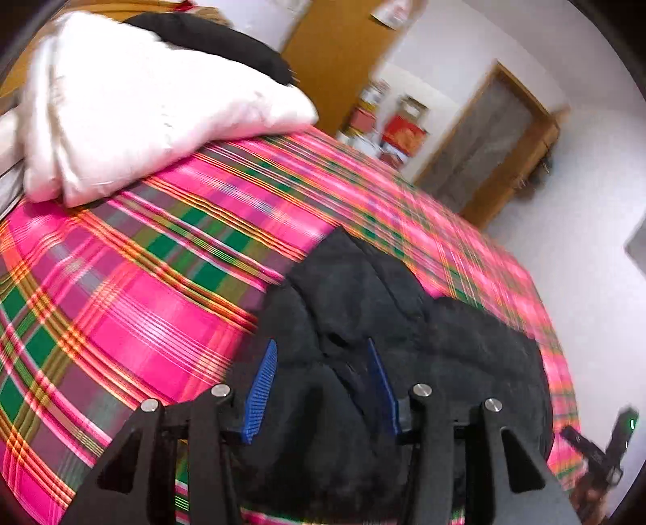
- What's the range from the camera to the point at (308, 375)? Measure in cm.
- 15.2 cm
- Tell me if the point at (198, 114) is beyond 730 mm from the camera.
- no
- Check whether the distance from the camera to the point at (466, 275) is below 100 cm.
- yes
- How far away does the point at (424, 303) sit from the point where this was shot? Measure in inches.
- 9.1 in
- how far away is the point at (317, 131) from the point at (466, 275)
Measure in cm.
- 82.9 cm
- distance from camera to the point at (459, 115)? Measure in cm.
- 185.7 cm
